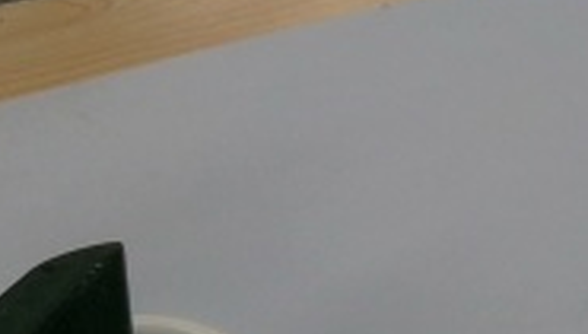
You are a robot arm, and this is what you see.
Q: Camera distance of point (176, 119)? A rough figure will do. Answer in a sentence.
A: Along the camera's viewing axis, point (176, 119) is 26 cm out.
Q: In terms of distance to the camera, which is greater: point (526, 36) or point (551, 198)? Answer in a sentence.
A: Looking at point (526, 36) and point (551, 198), the one further back is point (526, 36).
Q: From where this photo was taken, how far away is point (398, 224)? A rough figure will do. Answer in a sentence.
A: The camera sees point (398, 224) at a depth of 23 cm.
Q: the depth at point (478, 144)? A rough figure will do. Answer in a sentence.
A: The photo places point (478, 144) at a depth of 26 cm.
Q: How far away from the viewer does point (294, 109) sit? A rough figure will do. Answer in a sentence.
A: In this image, the depth of point (294, 109) is roughly 27 cm.
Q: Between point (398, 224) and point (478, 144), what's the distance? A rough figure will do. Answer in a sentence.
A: The real-world distance between point (398, 224) and point (478, 144) is approximately 5 cm.
